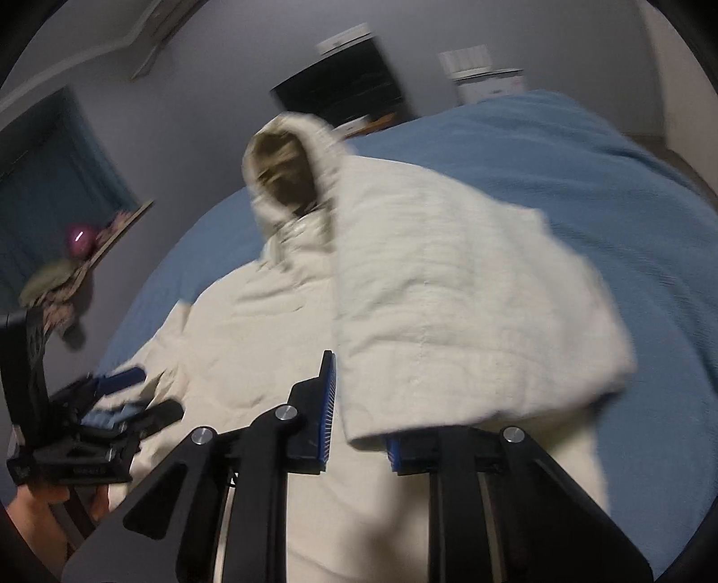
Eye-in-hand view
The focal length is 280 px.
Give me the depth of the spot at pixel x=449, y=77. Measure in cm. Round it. 114cm
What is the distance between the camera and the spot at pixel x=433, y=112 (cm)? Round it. 133cm
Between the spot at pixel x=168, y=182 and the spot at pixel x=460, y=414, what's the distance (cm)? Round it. 238cm
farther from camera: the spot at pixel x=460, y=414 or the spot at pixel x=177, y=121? the spot at pixel x=177, y=121
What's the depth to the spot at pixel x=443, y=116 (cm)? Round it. 67cm
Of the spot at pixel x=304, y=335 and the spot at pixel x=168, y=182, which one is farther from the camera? the spot at pixel x=168, y=182
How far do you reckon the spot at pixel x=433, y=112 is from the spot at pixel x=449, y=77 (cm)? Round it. 25cm
